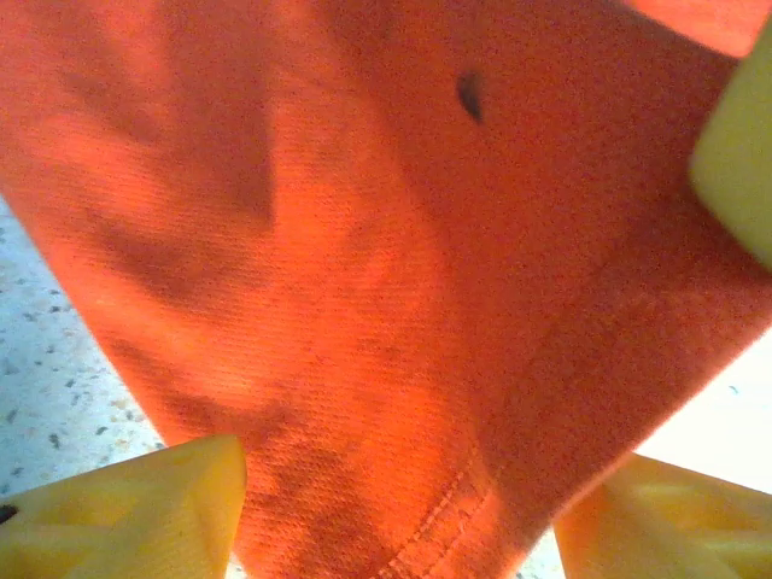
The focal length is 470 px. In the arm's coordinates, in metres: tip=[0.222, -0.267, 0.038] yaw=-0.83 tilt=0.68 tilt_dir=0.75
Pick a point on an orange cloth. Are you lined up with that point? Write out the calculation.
Orange cloth: at (438, 308)
Spot straight below the gripper: (393, 448)
Offset right in the picture: about 0.011 m
Offset up in the picture: about 0.034 m
Picture right, in the arm's axes = (cos(yaw), sin(yaw)) = (cos(-0.83), sin(-0.83)) = (0.675, -0.738)
Picture up, in the arm's axes = (-sin(yaw), cos(yaw)) = (0.738, 0.675)
Move = offset right * picture right + offset up * picture up = 0.011 * (0.675, -0.738) + 0.034 * (0.738, 0.675) = (0.033, 0.015) m
Target = tip + move = (0.222, -0.267) + (0.033, 0.015) = (0.255, -0.252) m
Distance to move = sqrt(0.033^2 + 0.015^2) = 0.036 m
Lined up (within 0.02 m)? 0.036 >= 0.02, so no
